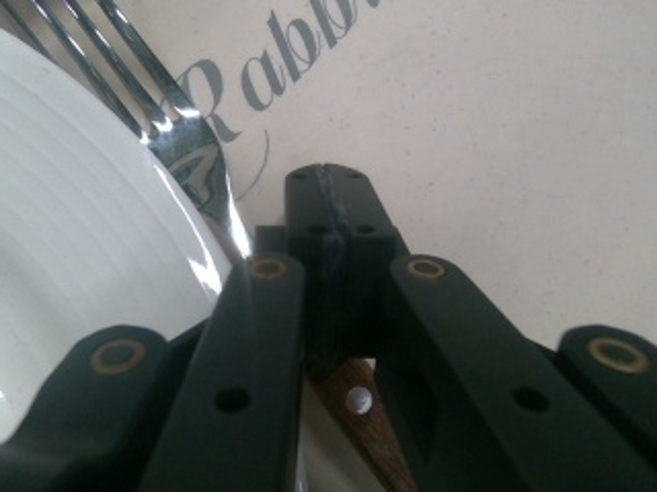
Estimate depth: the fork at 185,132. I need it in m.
0.107 m

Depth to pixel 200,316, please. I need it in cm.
7.5 cm

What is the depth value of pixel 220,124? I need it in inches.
4.3 in

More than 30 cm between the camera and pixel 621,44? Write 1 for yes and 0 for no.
0

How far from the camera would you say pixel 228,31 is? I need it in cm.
11.1 cm

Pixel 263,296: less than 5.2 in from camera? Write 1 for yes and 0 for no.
1

